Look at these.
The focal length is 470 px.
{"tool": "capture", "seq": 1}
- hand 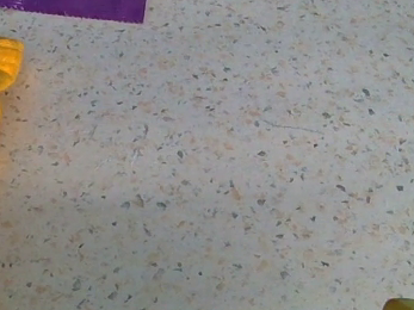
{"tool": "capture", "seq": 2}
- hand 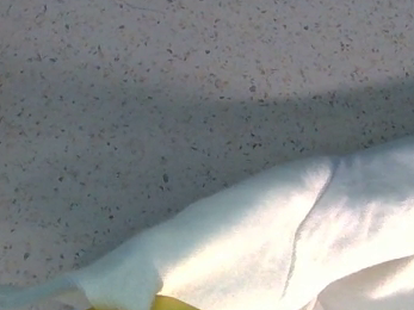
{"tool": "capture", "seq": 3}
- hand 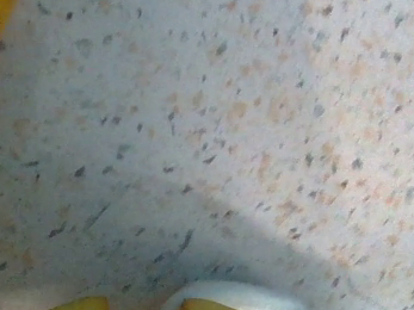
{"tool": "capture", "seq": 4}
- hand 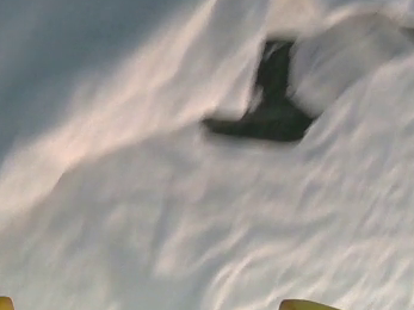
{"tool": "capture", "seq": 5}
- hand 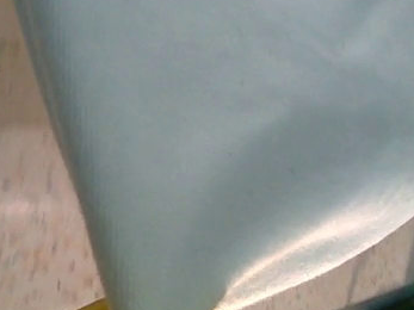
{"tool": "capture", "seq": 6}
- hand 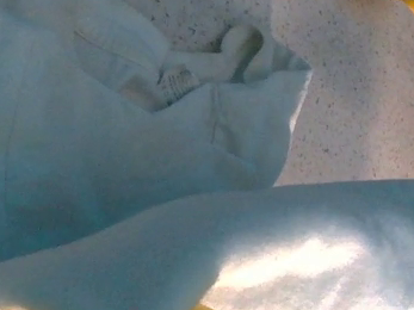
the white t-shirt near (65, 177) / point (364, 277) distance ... 13.3 cm
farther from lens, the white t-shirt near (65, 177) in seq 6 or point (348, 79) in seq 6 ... point (348, 79) in seq 6
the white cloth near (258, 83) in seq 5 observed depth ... 14.9 cm
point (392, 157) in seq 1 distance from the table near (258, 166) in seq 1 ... 6.1 cm
